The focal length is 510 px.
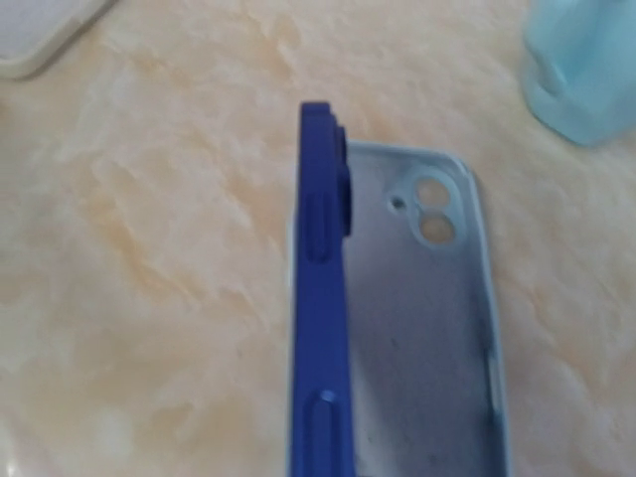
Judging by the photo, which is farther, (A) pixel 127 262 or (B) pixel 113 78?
(B) pixel 113 78

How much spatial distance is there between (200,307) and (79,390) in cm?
5.1

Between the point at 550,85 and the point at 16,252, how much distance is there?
0.245 metres

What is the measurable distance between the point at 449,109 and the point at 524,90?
50 mm

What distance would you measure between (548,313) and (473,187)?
0.064 metres

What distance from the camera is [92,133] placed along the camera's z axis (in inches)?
8.09

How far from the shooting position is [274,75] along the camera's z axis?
236mm

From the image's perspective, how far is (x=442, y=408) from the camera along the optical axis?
0.572 feet

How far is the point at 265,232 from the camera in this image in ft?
0.645

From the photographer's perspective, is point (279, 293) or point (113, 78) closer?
point (279, 293)

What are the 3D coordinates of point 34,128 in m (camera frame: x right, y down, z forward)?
(-0.122, -0.048, 0.202)

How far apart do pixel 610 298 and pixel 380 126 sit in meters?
0.132

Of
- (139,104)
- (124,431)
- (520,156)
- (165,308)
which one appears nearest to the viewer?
(124,431)

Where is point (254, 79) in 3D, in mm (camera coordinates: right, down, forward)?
(-27, -75, 233)

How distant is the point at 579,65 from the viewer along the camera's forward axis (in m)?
0.208

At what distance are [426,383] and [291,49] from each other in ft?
0.561

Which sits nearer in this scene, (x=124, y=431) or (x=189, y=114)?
(x=124, y=431)

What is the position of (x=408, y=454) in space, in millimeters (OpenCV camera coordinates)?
(33, 74, 165)

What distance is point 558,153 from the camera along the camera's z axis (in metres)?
0.244

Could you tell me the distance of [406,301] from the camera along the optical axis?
0.629ft

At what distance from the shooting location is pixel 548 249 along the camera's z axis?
214 mm

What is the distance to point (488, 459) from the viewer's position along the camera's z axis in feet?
0.550

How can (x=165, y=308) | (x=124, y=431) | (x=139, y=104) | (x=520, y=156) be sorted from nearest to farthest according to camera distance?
(x=124, y=431) < (x=165, y=308) < (x=139, y=104) < (x=520, y=156)
